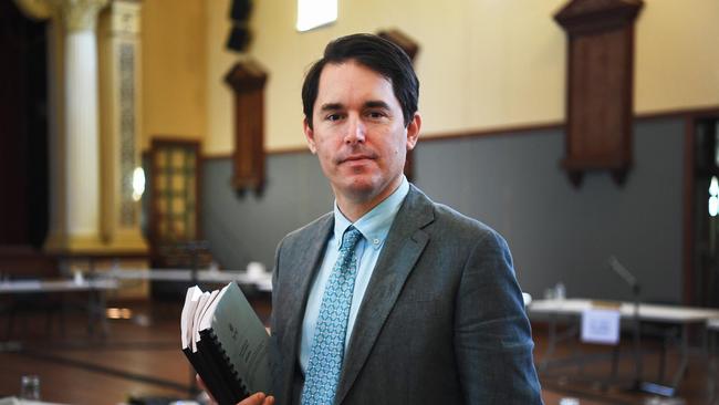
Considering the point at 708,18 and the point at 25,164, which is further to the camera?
the point at 25,164

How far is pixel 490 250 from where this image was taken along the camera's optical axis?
1.35 m

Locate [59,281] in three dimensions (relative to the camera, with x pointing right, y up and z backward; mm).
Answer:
(-3121, -822, -9008)

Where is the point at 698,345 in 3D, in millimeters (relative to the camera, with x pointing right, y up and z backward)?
(2229, -942, -5699)

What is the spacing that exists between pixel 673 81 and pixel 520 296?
314 centimetres

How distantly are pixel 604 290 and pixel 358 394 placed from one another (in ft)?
19.6

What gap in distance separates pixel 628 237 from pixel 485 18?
2.60 meters

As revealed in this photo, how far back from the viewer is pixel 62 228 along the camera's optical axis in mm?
10320

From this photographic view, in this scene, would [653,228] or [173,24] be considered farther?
[173,24]

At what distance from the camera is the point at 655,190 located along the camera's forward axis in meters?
5.91

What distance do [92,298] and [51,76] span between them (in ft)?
12.1

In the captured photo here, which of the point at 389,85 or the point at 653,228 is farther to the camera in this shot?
the point at 653,228

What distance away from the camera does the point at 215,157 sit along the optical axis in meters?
6.62

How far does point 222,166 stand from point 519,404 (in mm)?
5233

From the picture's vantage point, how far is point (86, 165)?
10000 mm

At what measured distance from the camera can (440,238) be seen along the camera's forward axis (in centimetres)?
140

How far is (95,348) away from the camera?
8.73 meters

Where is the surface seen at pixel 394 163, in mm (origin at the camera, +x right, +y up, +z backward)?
(57, 65, -1427)

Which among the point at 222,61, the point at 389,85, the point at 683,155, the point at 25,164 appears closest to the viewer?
the point at 389,85

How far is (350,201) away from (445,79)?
10.4ft

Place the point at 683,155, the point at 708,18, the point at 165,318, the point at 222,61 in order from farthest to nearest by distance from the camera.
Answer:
1. the point at 165,318
2. the point at 222,61
3. the point at 683,155
4. the point at 708,18

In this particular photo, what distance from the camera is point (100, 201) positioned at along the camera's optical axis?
32.8 feet

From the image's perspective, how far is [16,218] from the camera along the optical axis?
1327 centimetres
